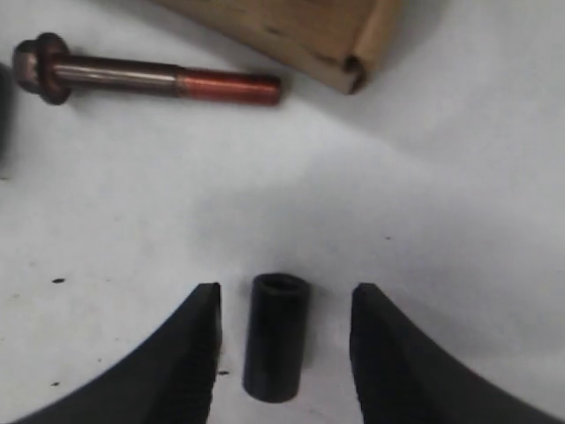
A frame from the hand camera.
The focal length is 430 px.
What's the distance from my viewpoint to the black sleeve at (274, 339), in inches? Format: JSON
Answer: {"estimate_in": 5.0}
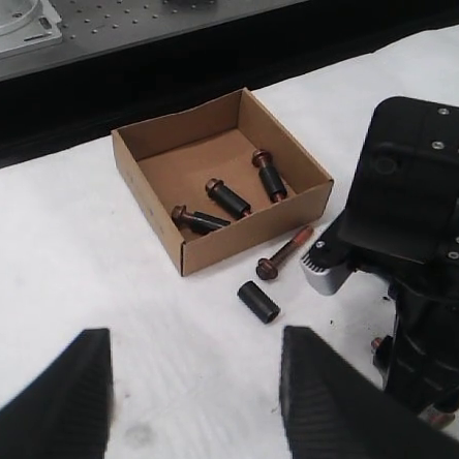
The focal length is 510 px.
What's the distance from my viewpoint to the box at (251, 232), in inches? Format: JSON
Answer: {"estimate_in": 17.2}
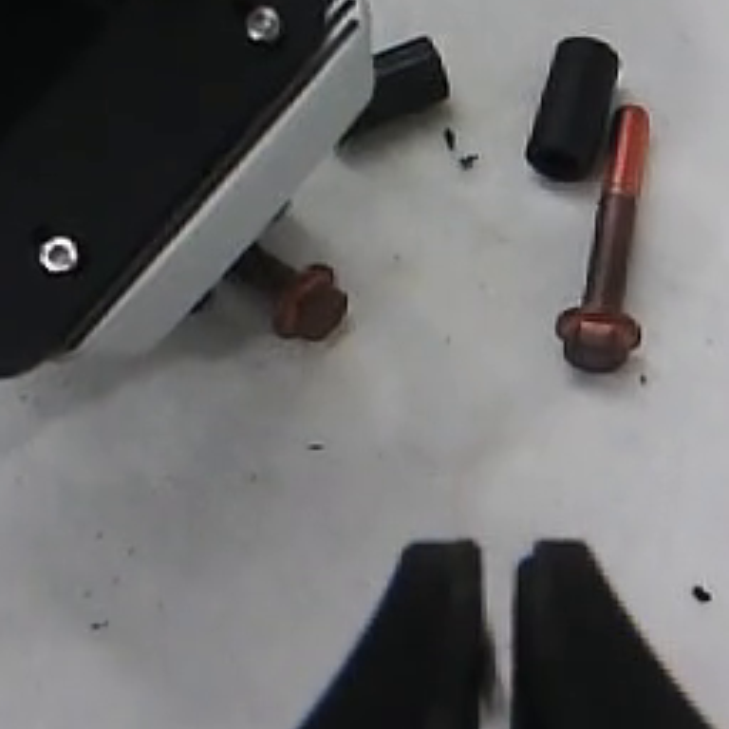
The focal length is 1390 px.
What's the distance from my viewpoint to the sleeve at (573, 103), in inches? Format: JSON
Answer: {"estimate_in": 14.0}
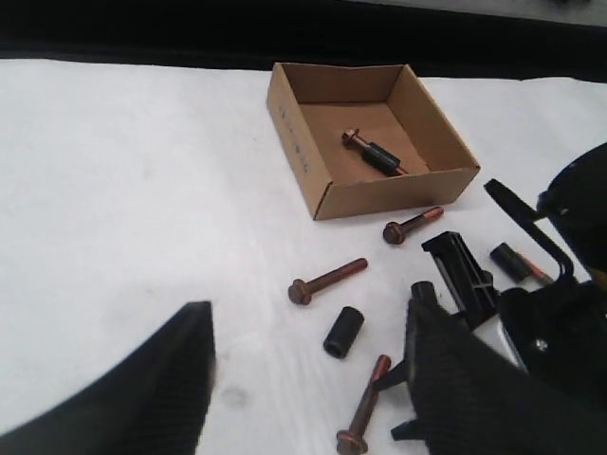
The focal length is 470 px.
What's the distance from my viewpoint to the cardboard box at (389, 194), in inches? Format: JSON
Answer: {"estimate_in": 15.9}
